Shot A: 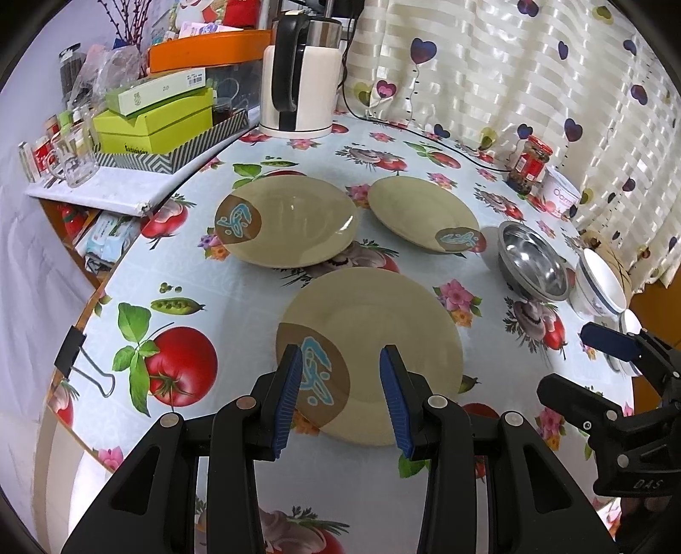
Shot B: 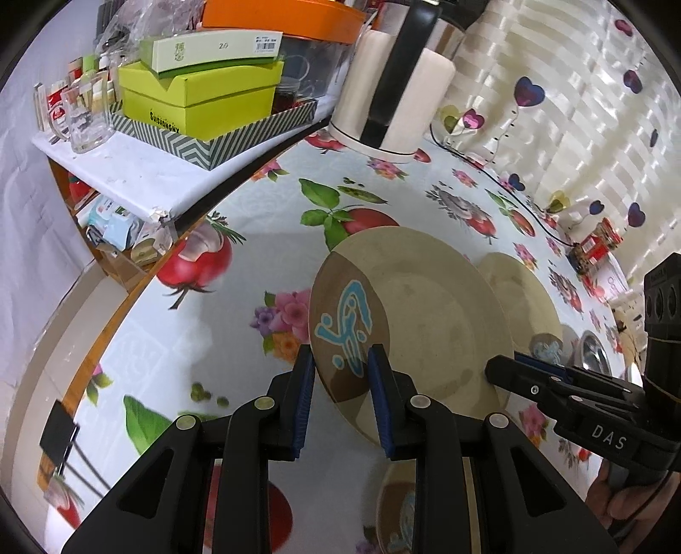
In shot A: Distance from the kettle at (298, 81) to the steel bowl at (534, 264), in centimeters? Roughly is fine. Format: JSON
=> {"estimate_cm": 45}
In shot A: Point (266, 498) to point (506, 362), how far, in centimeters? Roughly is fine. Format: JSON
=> {"estimate_cm": 24}
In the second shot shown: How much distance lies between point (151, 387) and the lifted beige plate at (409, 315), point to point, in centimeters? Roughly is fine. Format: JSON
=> {"estimate_cm": 17}
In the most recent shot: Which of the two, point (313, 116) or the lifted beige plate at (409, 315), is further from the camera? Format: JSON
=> {"estimate": "point (313, 116)"}
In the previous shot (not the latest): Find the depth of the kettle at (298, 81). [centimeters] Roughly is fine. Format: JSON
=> {"estimate_cm": 32}
